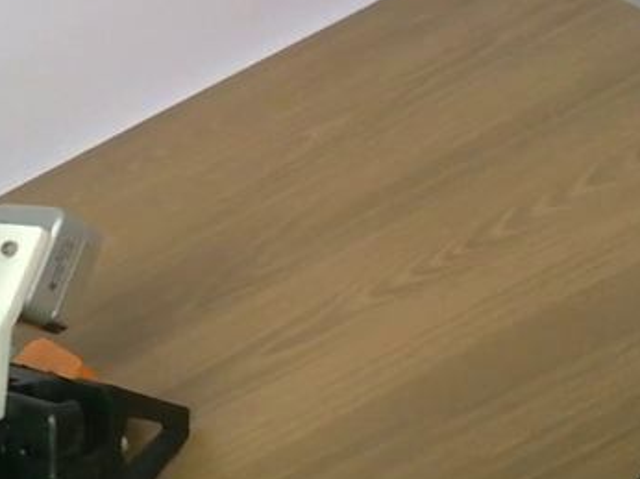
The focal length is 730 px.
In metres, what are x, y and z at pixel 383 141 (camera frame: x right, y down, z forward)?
(0.038, -0.059, 0.445)

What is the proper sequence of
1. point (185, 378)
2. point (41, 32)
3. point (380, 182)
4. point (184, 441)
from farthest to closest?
point (41, 32)
point (380, 182)
point (185, 378)
point (184, 441)

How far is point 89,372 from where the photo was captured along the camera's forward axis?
35.3cm

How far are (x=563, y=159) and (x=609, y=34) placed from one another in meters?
0.117

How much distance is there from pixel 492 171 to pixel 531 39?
0.422ft

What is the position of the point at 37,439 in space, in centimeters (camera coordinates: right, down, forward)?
(-9.4, 6.6, 23.4)

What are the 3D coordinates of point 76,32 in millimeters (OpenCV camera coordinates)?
(-187, -159, 554)

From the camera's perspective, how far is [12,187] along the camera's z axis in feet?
1.974

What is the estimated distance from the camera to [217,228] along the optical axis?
44.0 centimetres

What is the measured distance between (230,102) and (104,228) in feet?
0.459

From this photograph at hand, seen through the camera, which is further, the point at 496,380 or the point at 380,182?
the point at 380,182

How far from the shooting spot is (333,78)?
52.1 centimetres

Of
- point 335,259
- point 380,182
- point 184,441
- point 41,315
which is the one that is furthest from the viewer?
point 380,182

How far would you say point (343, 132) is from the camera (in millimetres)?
467

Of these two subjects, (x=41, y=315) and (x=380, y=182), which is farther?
(x=380, y=182)

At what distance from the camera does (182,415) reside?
0.328 meters

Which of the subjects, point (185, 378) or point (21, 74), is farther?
point (21, 74)

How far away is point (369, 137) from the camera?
0.453 m

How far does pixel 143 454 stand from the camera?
30.3cm

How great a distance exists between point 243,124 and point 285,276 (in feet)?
0.564

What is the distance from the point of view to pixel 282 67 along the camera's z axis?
1.850 ft

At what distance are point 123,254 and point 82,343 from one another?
70 millimetres

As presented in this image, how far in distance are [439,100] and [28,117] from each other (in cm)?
33.0
